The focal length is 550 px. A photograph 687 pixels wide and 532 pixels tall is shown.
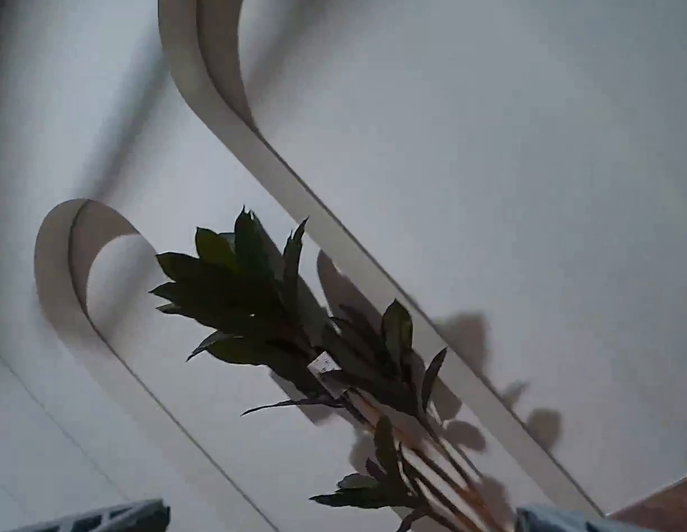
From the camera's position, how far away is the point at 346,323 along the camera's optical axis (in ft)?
5.21

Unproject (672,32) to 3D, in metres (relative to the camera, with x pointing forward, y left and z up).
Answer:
(1.128, -0.694, 0.511)

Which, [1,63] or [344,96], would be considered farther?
[1,63]

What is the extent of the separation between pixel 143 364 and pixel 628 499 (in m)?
2.02

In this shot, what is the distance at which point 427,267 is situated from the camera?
1711 millimetres

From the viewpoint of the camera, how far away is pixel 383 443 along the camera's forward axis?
143.0 cm

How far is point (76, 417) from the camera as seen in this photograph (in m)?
2.41

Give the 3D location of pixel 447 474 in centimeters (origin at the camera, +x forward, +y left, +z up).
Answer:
(151.8, -30.4, -59.8)

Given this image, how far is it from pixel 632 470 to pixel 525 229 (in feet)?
2.72

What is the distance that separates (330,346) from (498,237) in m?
0.58

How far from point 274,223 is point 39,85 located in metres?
1.07

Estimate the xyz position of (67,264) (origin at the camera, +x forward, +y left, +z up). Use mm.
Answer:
(2410, 1238, 26)

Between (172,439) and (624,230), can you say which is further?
(172,439)

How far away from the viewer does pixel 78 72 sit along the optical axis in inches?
72.79

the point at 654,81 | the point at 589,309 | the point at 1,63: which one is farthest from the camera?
the point at 1,63

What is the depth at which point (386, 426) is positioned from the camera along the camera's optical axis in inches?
57.31

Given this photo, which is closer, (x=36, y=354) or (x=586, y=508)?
(x=586, y=508)

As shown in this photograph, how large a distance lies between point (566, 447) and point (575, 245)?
656 millimetres

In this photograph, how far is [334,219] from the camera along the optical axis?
1.79m

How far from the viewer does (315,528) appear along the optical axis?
223.4cm

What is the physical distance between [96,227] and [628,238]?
6.505ft

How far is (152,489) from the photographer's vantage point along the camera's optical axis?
2.34 meters

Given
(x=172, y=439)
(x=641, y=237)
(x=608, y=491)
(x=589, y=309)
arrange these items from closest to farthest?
1. (x=641, y=237)
2. (x=589, y=309)
3. (x=608, y=491)
4. (x=172, y=439)
